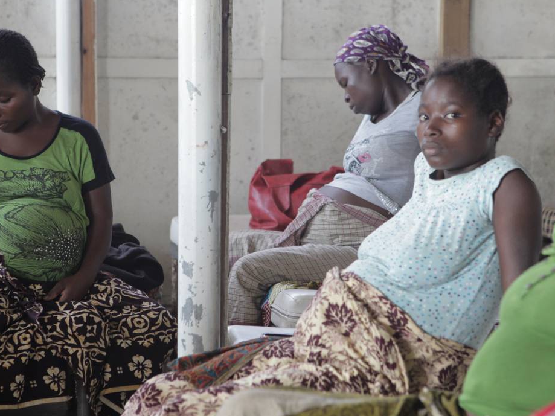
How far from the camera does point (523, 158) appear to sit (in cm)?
647

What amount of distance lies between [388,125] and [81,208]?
141 centimetres

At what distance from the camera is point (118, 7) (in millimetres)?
5908

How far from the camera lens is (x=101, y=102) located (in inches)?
233

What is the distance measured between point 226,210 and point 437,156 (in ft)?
2.21

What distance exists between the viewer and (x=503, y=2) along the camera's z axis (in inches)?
248

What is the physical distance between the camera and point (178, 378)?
213 cm

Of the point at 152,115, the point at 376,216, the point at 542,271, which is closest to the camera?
the point at 542,271

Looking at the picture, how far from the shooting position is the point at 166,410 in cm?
192

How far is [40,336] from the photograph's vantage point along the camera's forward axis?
299 centimetres

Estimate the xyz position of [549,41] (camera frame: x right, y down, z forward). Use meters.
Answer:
(2.02, -1.24, 6.41)

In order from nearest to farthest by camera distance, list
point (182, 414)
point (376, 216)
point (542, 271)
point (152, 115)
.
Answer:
point (542, 271)
point (182, 414)
point (376, 216)
point (152, 115)

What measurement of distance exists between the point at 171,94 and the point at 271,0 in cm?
95

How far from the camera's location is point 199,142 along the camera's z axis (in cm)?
238

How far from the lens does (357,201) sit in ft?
12.5

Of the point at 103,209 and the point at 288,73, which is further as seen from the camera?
the point at 288,73

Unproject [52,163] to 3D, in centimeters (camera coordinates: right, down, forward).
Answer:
(-82, -16, 318)

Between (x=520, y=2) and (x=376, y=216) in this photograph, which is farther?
(x=520, y=2)

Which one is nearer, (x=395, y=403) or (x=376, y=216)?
(x=395, y=403)

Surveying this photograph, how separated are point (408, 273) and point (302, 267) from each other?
175cm

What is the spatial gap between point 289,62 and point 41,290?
11.1 feet

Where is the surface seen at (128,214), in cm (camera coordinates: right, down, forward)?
(-104, 4, 610)

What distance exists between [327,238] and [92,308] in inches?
47.4
